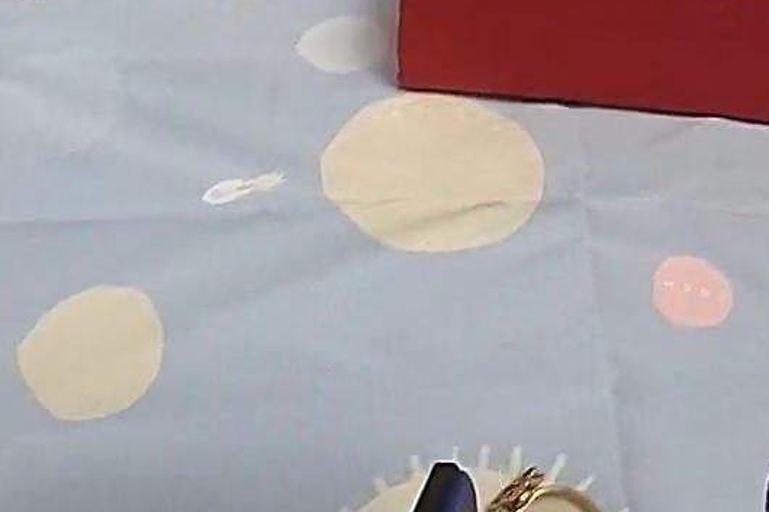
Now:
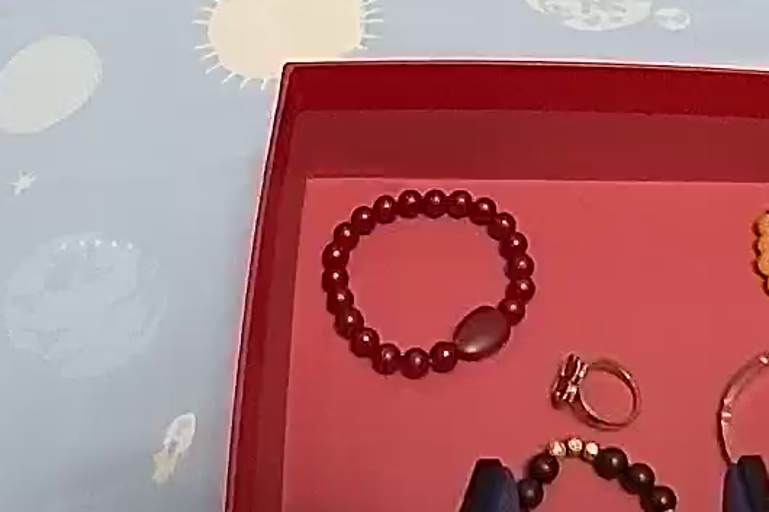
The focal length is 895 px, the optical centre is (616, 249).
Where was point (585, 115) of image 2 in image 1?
out of view
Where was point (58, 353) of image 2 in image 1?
out of view
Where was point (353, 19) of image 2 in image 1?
out of view
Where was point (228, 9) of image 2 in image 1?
out of view
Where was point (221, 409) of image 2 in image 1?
out of view
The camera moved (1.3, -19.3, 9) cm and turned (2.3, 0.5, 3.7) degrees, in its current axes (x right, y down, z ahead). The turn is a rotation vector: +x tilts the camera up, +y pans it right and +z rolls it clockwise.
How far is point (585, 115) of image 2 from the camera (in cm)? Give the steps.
In image 1: out of view, so can't triangulate
Depth by eye ≈ 26.2 cm
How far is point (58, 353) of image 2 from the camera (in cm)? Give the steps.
In image 1: out of view, so can't triangulate
Depth by eye ≈ 21.8 cm
